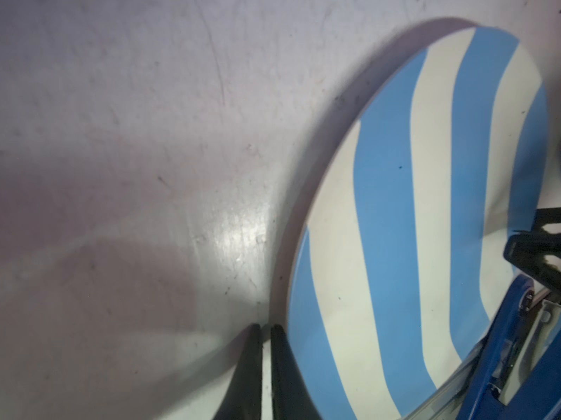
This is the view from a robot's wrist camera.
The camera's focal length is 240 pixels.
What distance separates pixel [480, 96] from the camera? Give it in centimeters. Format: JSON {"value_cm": 11.1}
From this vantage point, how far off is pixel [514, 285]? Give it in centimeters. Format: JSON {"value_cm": 22.8}
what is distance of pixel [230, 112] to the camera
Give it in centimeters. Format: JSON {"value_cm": 6.9}
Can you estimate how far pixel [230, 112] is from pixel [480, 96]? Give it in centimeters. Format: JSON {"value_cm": 11.5}
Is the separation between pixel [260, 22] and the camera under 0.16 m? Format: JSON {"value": true}
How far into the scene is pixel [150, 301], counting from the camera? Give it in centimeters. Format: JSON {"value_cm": 7.2}
